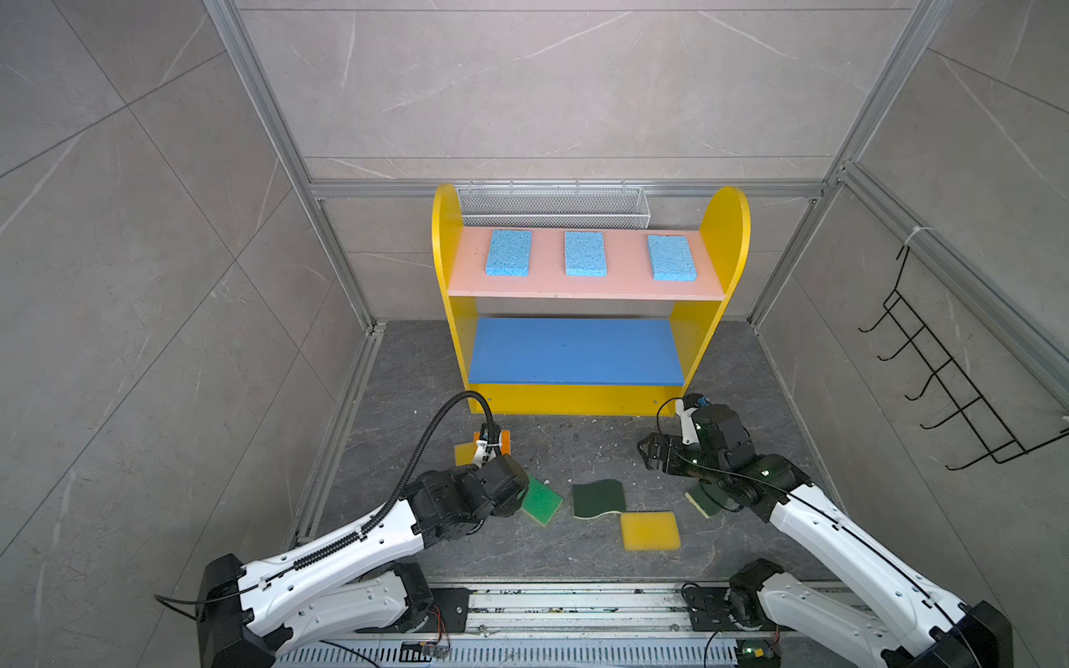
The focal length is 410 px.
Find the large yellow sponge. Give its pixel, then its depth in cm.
(640, 531), 82.8 cm
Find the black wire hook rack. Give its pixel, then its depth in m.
(1001, 445), 0.594 m
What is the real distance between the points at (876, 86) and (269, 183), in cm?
121.6
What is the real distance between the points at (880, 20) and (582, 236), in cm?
63.4
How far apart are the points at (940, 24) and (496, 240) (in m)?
0.847
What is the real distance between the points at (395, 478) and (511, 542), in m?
0.306
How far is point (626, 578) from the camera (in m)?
0.797
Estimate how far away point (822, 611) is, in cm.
55.1
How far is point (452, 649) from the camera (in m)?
0.718
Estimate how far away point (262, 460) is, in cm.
79.9
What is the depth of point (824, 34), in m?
0.731
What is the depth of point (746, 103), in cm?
81.5
